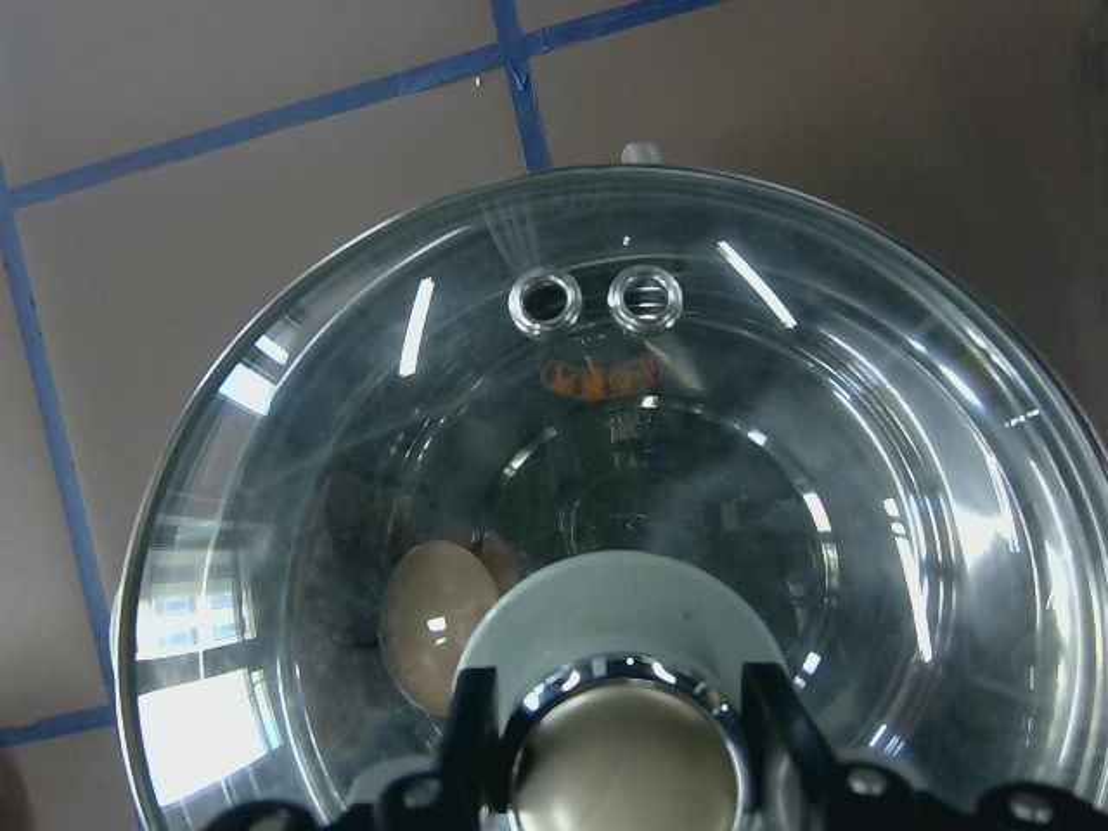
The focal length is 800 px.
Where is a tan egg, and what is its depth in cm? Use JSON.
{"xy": [440, 592], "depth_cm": 27.5}
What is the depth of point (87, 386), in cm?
35.9
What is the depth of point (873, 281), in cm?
20.4
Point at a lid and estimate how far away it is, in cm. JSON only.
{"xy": [456, 416], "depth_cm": 26.5}
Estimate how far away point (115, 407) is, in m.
0.358
